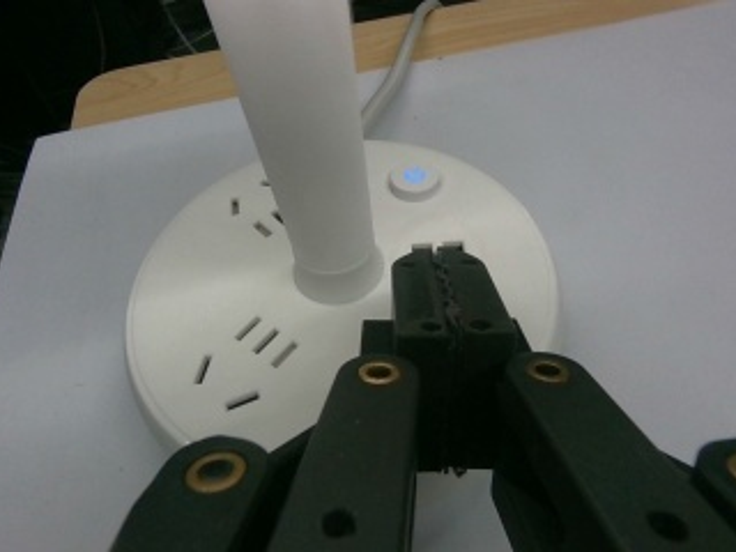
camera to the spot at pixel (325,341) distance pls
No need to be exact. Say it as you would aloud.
one hundred twenty-four millimetres
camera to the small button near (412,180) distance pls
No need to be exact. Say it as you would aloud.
one hundred fifty-three millimetres
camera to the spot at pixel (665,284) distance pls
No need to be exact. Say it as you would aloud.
one hundred sixty millimetres
